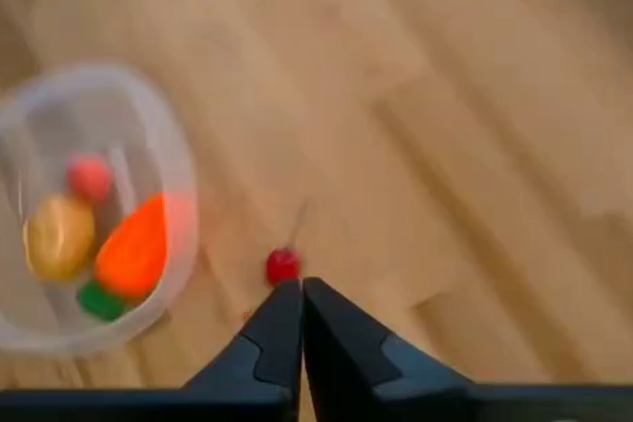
> How far forward until the jaws are level with the orange toy carrot at pixel column 132, row 255? Reply in plain English.
Around 144 millimeters forward.
> Need depth of the red cherry at pixel column 283, row 260 from the camera. Reply in plain English.
Estimated at 261 millimeters.
> Is the orange toy carrot at pixel column 132, row 255 sitting left or right of the fingertips? Reply in plain English.
Should be left.
> Is the robot's tool lined up with the red cherry at pixel column 283, row 260, allowing 29 millimeters of error? (Y/N)
N
